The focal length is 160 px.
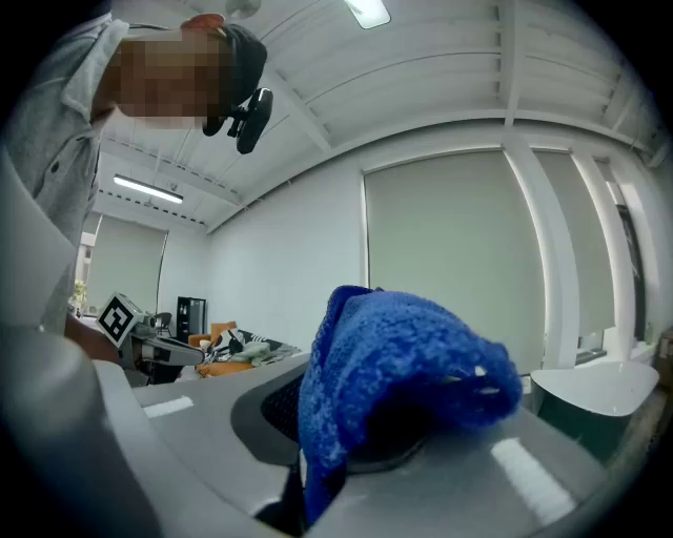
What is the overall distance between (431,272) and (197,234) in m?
4.599

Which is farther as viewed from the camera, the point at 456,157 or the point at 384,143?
the point at 384,143

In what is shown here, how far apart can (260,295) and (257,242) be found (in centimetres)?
81.0

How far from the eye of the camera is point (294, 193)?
1950 millimetres

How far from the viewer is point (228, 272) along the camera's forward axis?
8.192ft

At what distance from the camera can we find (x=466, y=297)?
101.3 centimetres

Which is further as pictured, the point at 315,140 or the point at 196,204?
the point at 196,204

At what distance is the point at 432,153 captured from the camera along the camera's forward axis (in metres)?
1.277

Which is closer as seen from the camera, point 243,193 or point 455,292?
point 455,292

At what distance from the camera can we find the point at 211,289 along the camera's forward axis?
278.8 cm

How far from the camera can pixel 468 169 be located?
110.2 centimetres

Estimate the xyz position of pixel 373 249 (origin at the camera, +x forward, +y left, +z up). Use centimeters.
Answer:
(145.3, -34.2, 20.0)

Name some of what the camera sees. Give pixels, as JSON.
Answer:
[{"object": "cloth", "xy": [400, 357]}]

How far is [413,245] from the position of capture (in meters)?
1.279

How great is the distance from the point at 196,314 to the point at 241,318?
168.7 centimetres

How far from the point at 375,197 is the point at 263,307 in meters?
1.838

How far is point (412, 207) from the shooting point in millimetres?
1328

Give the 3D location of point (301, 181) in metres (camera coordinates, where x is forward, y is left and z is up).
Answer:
(1.936, 0.481, 1.203)
